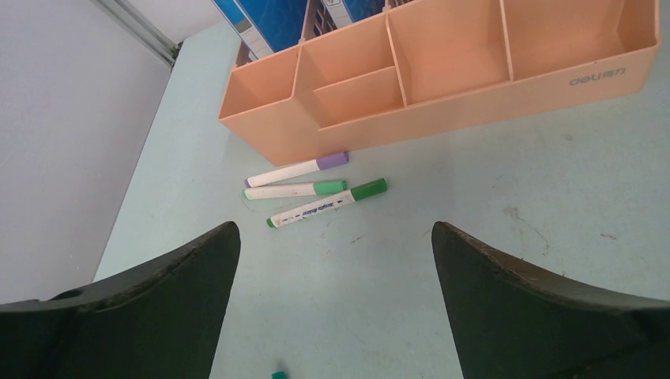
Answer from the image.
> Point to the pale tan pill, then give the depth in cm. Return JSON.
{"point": null, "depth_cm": null}
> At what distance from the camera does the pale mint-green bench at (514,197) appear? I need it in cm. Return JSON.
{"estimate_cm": 24.9}
